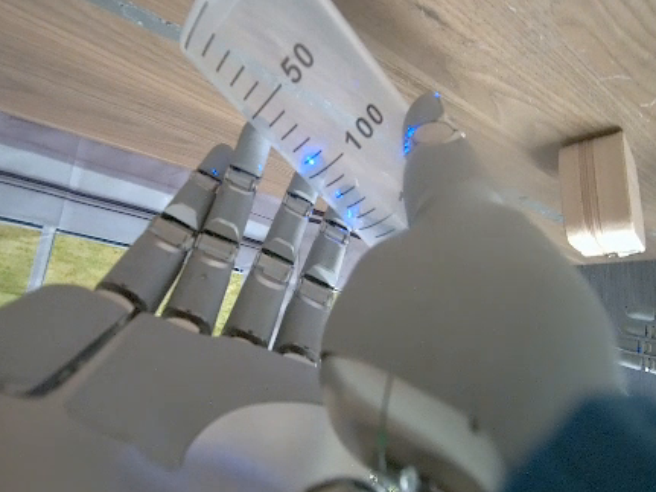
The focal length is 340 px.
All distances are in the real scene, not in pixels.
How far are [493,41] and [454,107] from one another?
0.076 metres

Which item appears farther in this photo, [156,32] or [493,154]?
[493,154]

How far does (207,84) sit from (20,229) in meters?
0.286

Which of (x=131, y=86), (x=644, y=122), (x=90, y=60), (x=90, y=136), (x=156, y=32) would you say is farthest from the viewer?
(x=90, y=136)

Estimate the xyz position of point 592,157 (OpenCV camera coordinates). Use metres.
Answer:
(0.253, -0.078, 0.363)

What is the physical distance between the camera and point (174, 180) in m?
0.488

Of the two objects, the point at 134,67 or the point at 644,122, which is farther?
the point at 644,122

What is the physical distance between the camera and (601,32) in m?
0.255

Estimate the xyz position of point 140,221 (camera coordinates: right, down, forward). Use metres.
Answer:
(-0.263, -0.031, 0.450)

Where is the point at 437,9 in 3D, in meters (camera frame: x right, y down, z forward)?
(0.071, -0.144, 0.240)

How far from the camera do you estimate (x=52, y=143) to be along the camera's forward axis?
0.403m

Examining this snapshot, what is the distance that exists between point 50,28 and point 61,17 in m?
0.019

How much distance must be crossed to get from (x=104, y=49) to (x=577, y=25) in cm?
35.7

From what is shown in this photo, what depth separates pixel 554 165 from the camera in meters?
0.437

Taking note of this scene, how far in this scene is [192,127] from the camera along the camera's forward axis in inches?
15.31

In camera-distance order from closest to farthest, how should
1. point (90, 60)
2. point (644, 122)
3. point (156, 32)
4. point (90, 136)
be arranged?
point (156, 32)
point (90, 60)
point (644, 122)
point (90, 136)

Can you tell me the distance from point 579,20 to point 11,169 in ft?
1.846

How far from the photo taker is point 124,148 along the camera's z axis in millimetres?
444

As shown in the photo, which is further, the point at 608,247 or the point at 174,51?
the point at 608,247

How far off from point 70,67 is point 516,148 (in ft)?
1.515

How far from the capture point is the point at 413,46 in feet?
0.883

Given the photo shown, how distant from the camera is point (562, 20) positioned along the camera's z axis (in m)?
0.247

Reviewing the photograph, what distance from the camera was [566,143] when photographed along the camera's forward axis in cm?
39.0
